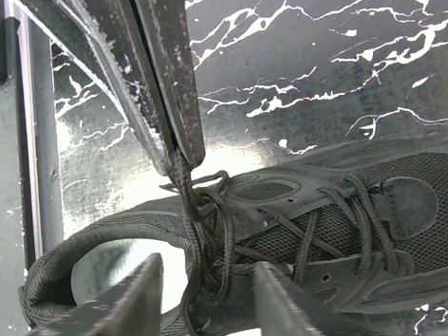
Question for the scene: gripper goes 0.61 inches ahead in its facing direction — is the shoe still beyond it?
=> yes
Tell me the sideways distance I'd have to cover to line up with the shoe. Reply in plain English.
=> Just about 3.4 inches right.
